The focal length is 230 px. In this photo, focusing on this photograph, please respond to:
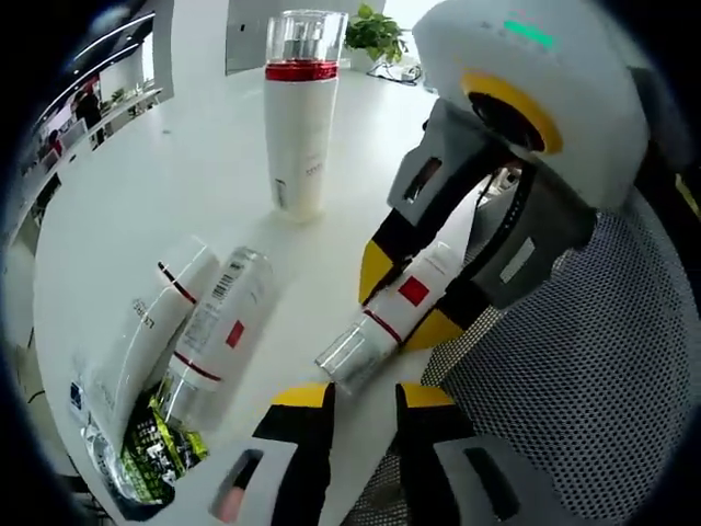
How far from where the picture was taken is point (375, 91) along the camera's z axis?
0.499 metres

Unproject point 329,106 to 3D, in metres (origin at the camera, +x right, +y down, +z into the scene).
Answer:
(-0.020, -0.106, 0.115)

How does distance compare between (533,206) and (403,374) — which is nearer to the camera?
(533,206)

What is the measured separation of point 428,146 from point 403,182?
2.3 cm

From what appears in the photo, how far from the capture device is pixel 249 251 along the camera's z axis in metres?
0.137

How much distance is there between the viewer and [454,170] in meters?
0.090

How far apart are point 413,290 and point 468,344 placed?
0.218ft

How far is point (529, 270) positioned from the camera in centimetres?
8.1

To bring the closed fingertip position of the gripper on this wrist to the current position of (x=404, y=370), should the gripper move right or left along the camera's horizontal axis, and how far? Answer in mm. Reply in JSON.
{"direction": "right", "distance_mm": 31}

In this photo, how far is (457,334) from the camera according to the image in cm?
11.0

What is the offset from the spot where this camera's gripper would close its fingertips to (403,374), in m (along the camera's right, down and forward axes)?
(0.030, 0.012, 0.014)

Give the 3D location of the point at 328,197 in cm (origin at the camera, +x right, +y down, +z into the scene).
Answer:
(-3.2, -7.6, 21.2)

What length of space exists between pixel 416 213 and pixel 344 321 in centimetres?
8.4

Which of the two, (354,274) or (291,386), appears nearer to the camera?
(291,386)

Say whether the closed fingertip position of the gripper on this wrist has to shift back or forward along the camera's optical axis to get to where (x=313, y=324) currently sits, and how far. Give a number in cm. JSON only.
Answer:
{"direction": "forward", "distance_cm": 2.2}

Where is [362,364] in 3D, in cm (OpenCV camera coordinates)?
(0.0, 4.6, 11.7)

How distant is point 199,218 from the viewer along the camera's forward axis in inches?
6.94

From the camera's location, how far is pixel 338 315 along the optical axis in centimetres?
15.3

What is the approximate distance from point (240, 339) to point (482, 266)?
0.136 m

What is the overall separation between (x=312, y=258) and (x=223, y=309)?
7.9 cm

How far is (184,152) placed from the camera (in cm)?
23.6

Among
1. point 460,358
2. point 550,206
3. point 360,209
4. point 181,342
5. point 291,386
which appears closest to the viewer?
point 550,206

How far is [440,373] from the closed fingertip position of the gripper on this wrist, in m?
0.061

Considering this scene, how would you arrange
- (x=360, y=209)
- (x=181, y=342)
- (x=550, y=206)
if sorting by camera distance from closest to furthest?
(x=550, y=206)
(x=181, y=342)
(x=360, y=209)

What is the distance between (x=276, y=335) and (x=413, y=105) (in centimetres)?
61.1

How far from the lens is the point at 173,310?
11.0cm

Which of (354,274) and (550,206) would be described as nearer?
(550,206)
